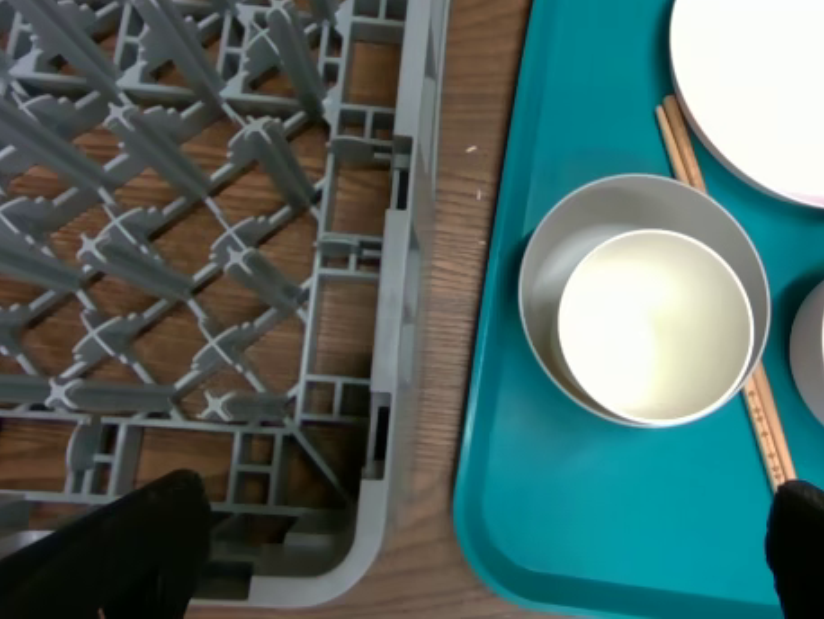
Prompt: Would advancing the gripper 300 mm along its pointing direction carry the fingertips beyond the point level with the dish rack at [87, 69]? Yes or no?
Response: yes

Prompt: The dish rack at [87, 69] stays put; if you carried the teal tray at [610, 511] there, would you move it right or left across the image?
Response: left

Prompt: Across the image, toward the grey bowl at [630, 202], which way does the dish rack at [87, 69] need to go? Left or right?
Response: right

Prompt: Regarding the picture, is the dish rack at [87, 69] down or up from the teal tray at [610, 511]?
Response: up

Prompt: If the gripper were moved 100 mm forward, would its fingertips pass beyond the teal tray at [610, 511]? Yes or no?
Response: no

